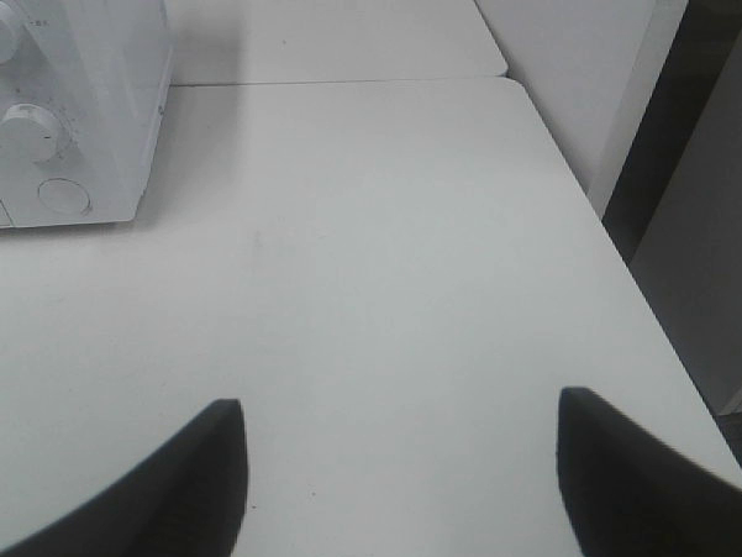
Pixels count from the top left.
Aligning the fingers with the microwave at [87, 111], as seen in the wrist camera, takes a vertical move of 2.9 centimeters up.
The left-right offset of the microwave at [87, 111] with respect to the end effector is 21.1 centimeters to the left.
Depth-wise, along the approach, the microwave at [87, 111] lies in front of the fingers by 35.3 centimeters.
